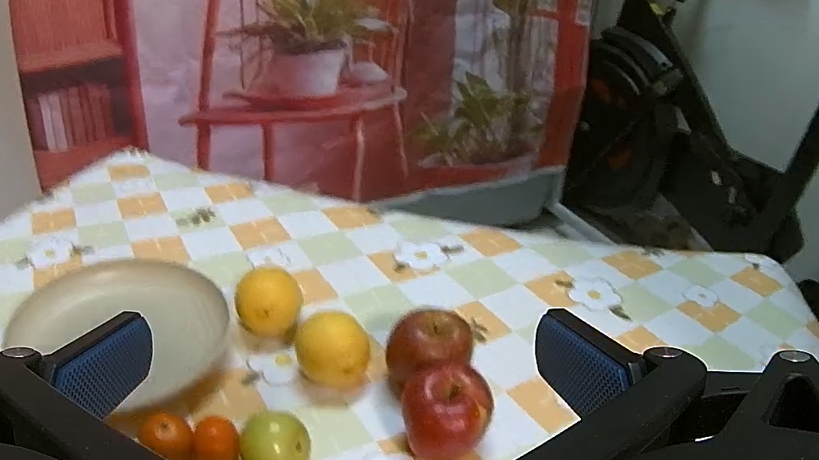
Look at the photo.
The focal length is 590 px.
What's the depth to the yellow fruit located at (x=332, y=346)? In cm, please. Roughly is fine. About 41 centimetres.
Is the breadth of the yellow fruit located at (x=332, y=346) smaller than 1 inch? no
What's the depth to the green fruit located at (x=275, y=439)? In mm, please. 337 millimetres.
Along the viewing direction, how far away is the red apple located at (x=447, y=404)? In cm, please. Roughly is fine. The red apple located at (x=447, y=404) sits about 35 centimetres away.
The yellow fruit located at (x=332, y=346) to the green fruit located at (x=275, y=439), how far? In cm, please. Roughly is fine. It comes to 9 centimetres.
